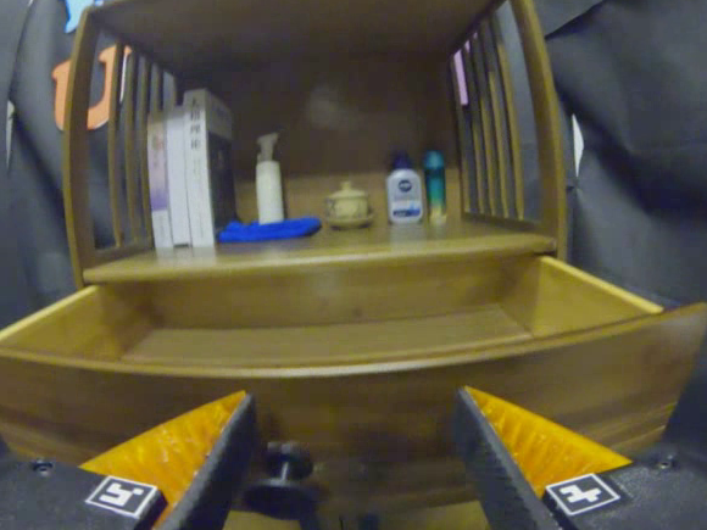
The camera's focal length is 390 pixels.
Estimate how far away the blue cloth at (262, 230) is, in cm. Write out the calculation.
True size ≈ 15.6 cm
Edges: (218, 234), (320, 227)
Apparent size = √((320 − 218)² + (234 − 227)²) = 102 px
Distance = focal length × true size ÷ apparent size = 390 × 15.6 ÷ 102 = 59.6 cm
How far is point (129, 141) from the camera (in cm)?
48.7
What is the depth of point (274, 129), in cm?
69.0
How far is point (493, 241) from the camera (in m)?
0.42
